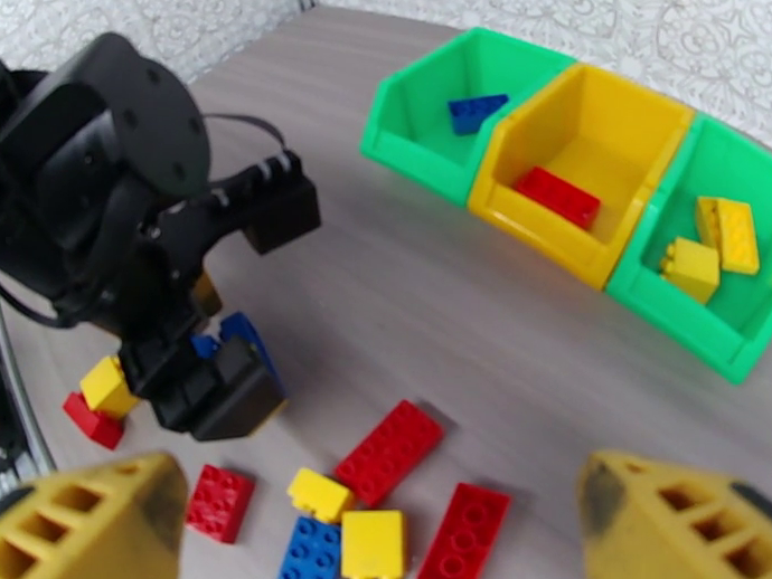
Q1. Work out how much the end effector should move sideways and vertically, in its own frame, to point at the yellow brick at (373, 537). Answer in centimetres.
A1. Move 0.9 centimetres to the left and 14.6 centimetres down.

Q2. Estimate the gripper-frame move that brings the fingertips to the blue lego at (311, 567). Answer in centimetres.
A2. Using the gripper's own axes, the move from the fingertips to the blue lego at (311, 567) is 4.4 centimetres to the left, 17.1 centimetres down and 5.4 centimetres forward.

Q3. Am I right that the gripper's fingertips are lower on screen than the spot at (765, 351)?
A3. Yes.

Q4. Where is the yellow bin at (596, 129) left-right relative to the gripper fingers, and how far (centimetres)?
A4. Best guess: 19.8 centimetres to the right.

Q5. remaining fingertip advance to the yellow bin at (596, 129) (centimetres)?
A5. 35.0 centimetres in the pointing direction.

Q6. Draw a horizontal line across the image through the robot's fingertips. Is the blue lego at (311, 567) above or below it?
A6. The blue lego at (311, 567) appears below the robot's fingertips in the image.

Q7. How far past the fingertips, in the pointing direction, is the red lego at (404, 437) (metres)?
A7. 0.125 metres forward.

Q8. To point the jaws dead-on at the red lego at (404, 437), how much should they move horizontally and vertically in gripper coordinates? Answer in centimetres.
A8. To line the gripper up with the red lego at (404, 437) in its own frame, it should move 0.9 centimetres to the right and 13.0 centimetres down.

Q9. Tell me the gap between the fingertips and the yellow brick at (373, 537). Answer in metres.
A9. 0.160 metres in a straight line.

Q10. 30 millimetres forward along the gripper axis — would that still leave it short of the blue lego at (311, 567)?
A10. Yes.

